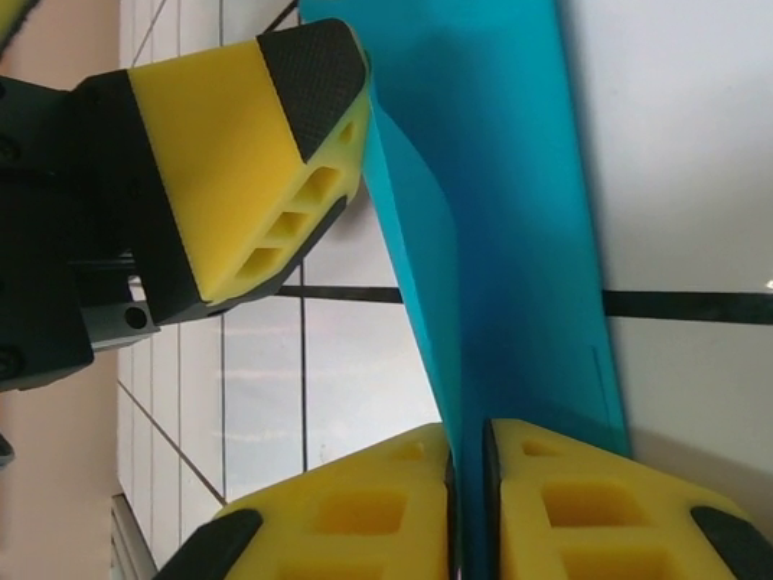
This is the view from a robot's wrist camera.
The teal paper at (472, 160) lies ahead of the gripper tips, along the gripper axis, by 41 mm.
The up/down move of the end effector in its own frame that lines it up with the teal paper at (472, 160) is 36 mm up.
